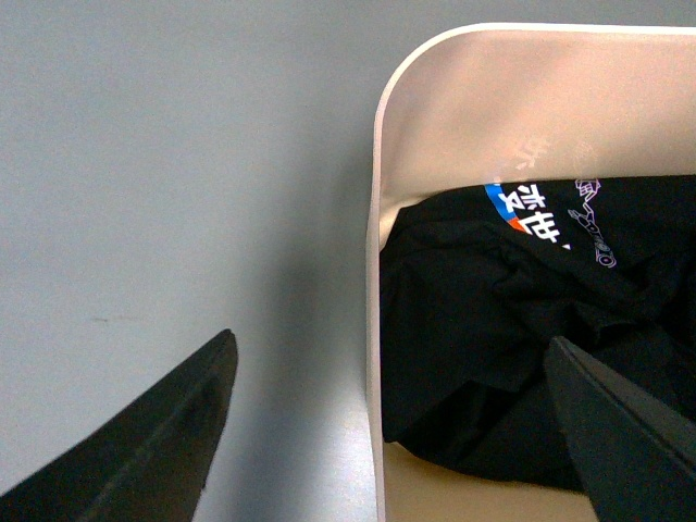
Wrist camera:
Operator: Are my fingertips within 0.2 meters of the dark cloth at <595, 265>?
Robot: no
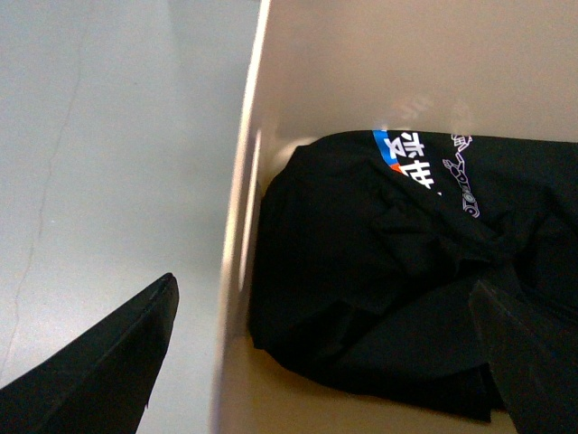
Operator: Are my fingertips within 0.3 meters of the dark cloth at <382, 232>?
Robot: yes
